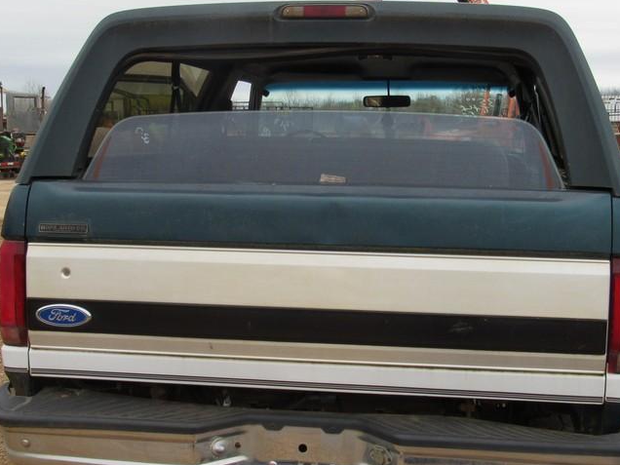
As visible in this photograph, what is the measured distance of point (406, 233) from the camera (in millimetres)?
2270

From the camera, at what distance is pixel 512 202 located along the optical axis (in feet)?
7.39

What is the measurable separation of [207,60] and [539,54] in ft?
4.70

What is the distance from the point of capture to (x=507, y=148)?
2627mm

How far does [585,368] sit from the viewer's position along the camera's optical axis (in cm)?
224

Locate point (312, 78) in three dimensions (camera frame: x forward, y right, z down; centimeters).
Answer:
(409, 2, -85)

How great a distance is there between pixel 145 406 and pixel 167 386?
153 millimetres

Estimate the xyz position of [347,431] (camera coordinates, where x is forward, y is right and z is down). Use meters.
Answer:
(2.33, 0.12, 0.63)

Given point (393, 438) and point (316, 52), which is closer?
point (393, 438)

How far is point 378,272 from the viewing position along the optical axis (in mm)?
2278

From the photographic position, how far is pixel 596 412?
7.63 ft

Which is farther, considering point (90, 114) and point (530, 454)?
point (90, 114)

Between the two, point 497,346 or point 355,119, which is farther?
point 355,119

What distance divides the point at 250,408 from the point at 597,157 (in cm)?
142

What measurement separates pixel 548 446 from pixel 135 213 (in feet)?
4.81

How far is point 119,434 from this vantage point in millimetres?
2381

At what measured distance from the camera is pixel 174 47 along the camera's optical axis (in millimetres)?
2728

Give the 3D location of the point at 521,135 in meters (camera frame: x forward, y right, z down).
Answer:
(2.64, 0.76, -0.35)

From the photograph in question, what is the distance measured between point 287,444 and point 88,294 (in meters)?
0.80

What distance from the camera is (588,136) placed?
242cm

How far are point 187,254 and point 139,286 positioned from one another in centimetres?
19
